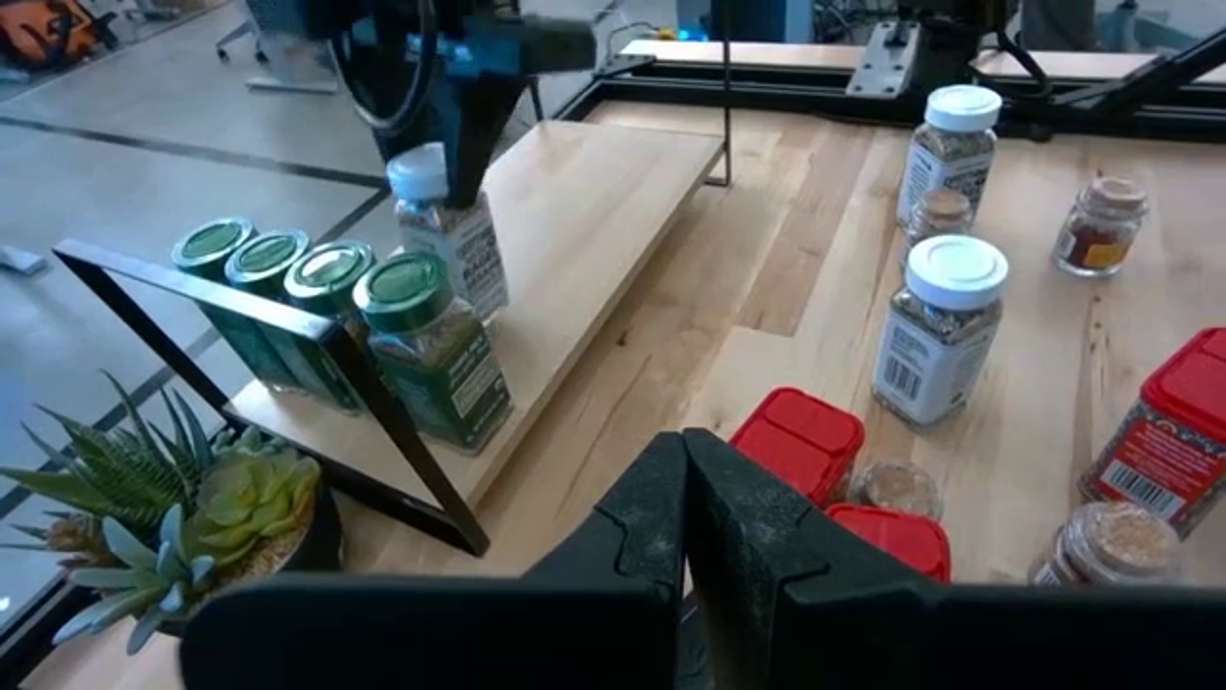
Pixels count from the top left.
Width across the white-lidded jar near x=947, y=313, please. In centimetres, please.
5.3 centimetres.
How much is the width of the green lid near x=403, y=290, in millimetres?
42 millimetres.
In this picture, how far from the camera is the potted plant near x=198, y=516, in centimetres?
29.3 centimetres.
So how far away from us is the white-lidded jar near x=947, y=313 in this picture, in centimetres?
31.1 centimetres.
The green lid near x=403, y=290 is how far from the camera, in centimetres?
28.1 centimetres.
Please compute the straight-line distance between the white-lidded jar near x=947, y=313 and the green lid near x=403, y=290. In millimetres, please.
265 millimetres.
